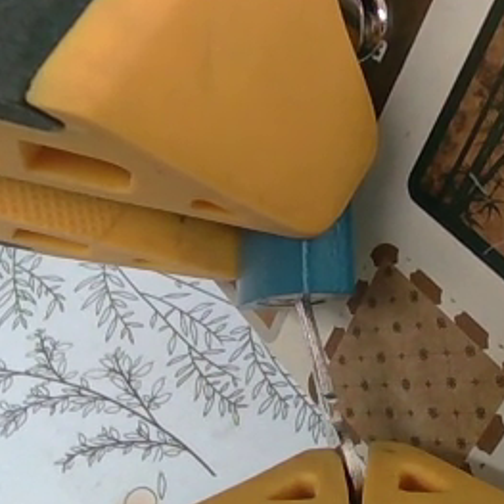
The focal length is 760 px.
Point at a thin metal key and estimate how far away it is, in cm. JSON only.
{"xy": [317, 349], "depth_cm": 10.8}
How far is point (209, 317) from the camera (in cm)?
23.6
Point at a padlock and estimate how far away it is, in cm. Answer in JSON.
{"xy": [297, 265], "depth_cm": 9.1}
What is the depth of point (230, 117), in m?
0.07
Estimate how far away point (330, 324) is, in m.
0.11
